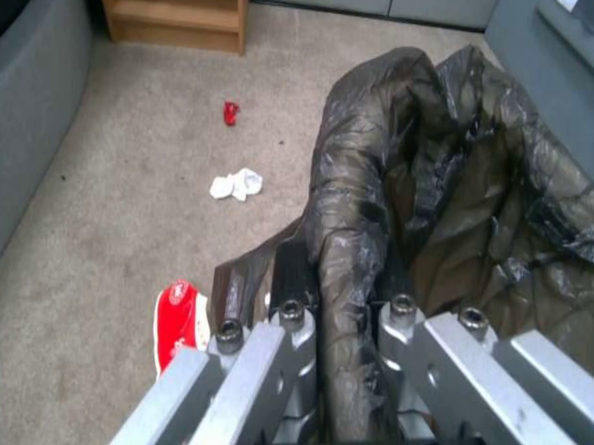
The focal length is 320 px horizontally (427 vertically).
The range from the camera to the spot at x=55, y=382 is 19.4 in.
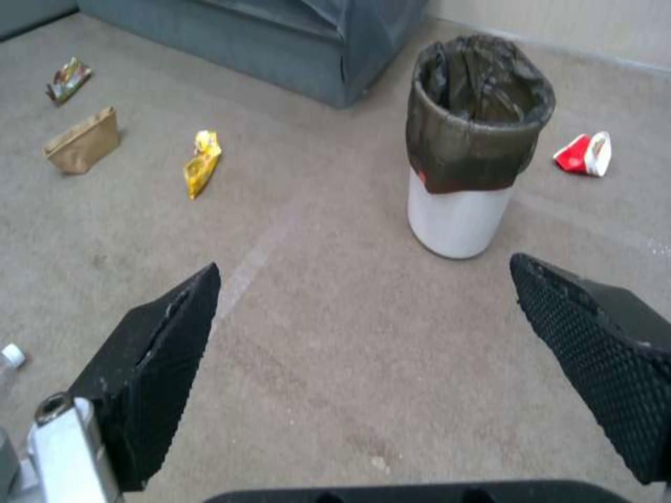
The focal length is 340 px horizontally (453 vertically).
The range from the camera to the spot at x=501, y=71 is 28.2 in.
